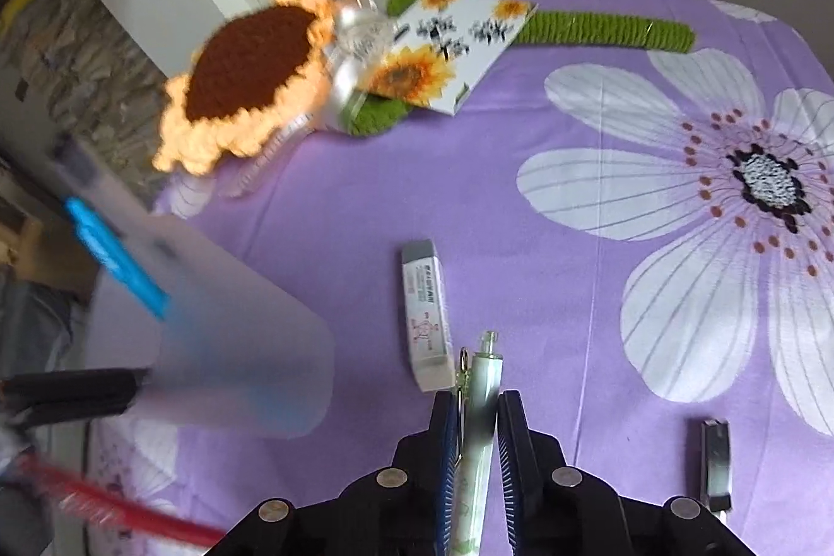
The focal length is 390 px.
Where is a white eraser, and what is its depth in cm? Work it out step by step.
Pixel: (431, 356)
Edge pixels: (405, 318), (446, 313)
Apparent span = √((446 - 405)² + (318 - 313)²) = 41 px
Actual span ≈ 1.7 cm
Distance = focal length · actual span / apparent span = 390 · 1.7 / 41 = 16.2 cm
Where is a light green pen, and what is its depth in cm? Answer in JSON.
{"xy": [487, 365], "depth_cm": 11.9}
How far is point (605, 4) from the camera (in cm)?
22.7
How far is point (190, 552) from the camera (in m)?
0.149
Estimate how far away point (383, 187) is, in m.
0.202
